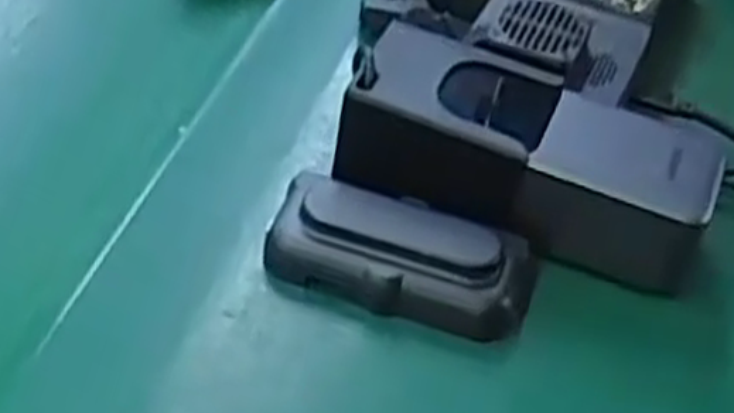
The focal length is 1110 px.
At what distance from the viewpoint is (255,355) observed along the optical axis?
1.435 ft

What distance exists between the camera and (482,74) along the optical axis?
0.480 m

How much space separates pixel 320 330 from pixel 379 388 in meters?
0.038

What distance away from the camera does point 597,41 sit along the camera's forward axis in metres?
0.510

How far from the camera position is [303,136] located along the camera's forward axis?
519mm

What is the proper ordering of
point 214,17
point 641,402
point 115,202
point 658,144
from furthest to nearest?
1. point 214,17
2. point 115,202
3. point 658,144
4. point 641,402

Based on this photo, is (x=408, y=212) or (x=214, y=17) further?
(x=214, y=17)

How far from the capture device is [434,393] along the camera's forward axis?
16.67 inches

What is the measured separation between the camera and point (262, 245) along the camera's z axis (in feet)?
1.526

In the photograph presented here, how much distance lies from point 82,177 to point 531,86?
212 mm

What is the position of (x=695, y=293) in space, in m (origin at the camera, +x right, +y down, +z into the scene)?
(0.138, 0.036, 0.459)

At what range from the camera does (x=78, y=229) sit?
0.502 meters

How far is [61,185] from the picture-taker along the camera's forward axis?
51.6 centimetres

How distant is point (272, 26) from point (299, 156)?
104mm

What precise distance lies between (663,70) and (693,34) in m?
0.027

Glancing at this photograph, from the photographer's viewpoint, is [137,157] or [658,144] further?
[137,157]

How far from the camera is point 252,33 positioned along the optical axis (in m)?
0.587

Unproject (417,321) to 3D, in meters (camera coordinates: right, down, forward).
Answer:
(0.021, 0.046, 0.444)

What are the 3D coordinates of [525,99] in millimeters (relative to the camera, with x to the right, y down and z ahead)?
(67, -45, 468)

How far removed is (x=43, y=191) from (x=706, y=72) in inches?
14.41

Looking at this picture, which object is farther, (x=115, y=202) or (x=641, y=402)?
(x=115, y=202)

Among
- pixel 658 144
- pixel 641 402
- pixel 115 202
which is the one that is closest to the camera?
pixel 641 402

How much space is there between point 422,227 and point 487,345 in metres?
0.054
